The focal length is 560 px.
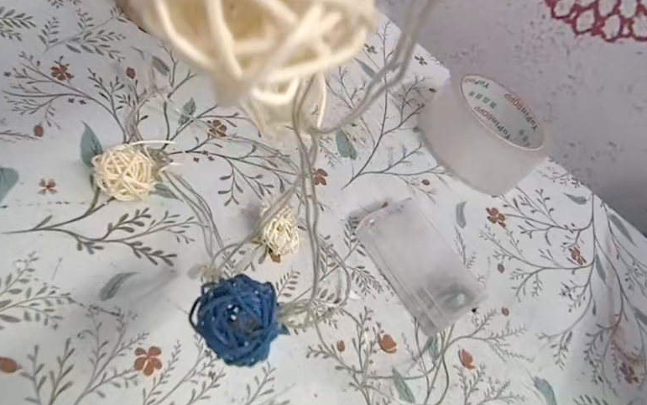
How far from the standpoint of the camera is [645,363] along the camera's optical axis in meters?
0.45

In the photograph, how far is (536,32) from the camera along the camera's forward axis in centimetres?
60.9

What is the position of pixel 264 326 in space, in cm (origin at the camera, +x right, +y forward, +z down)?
(-3.1, 27.3, 5.5)

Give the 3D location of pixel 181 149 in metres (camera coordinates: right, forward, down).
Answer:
(-0.091, 0.340, -0.031)

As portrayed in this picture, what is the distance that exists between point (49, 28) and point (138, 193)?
0.435ft

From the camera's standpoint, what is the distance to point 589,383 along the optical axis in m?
0.41

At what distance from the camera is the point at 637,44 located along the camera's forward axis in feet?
1.87

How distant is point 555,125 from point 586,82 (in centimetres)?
5.0

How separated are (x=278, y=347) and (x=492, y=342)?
0.15m

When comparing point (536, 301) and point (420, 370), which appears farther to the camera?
point (536, 301)

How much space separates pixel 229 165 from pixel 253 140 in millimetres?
33

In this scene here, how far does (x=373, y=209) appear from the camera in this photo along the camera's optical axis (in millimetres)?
397

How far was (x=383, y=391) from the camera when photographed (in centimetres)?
31.4

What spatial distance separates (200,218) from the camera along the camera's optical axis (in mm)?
318

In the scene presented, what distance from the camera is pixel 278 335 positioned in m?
0.30

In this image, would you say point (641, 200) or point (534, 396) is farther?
point (641, 200)

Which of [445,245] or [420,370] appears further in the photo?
[445,245]
